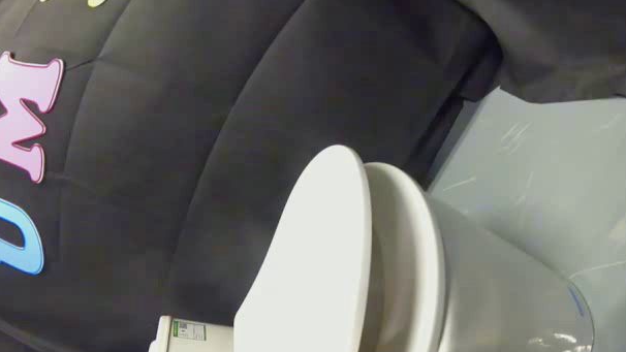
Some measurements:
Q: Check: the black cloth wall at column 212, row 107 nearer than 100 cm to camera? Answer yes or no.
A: Yes
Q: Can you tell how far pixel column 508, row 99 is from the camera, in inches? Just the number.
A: 38.3
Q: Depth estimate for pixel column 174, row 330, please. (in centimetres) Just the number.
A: 54.5
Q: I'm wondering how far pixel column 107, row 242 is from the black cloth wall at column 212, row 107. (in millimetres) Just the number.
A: 544
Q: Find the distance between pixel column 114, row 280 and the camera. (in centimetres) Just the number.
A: 89.3
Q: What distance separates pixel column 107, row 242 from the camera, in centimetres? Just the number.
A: 84.0
